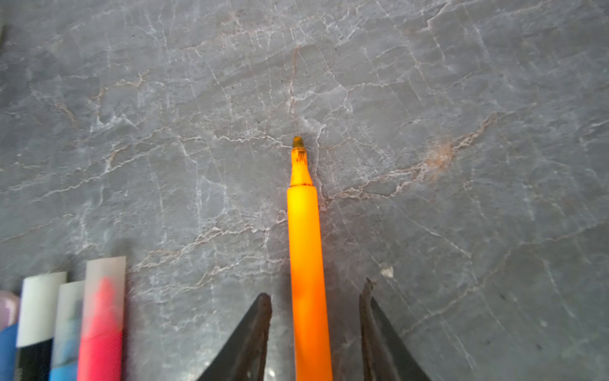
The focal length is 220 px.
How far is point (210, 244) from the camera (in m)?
0.116
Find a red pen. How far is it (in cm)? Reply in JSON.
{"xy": [104, 317], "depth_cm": 10.8}
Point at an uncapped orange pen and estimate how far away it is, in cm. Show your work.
Location: (304, 237)
Edge pixels: (290, 260), (322, 258)
Apparent size = √((322 - 290)² + (260 - 258)²) = 32 px
True size ≈ 1.4 cm
Distance = focal length · true size / apparent size = 220 · 1.4 / 32 = 9.6 cm
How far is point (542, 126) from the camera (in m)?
0.104
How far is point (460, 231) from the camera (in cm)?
10.0
